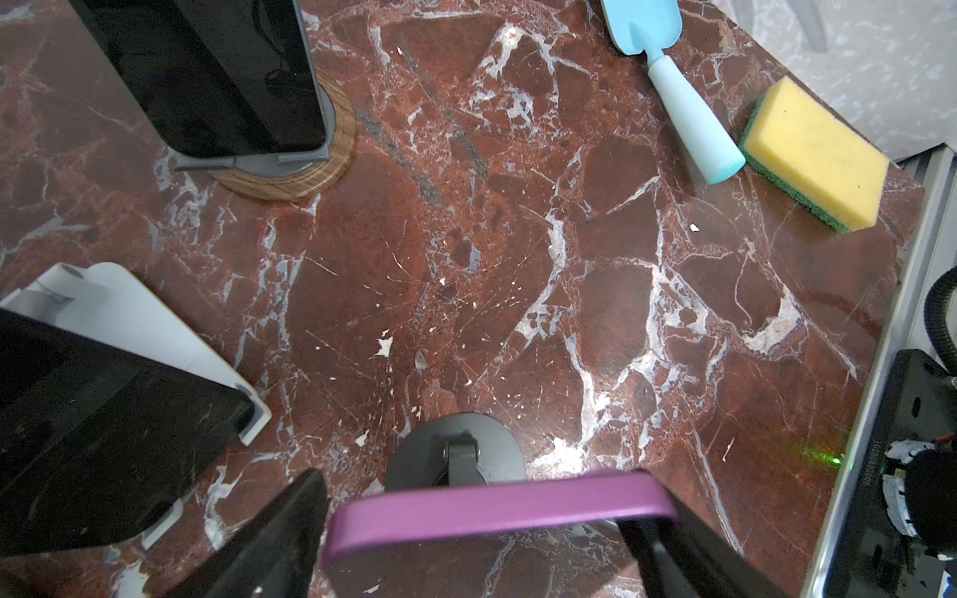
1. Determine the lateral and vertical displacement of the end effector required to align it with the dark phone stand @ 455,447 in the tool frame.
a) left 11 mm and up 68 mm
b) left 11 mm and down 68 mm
b
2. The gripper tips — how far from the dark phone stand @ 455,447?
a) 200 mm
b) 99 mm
b
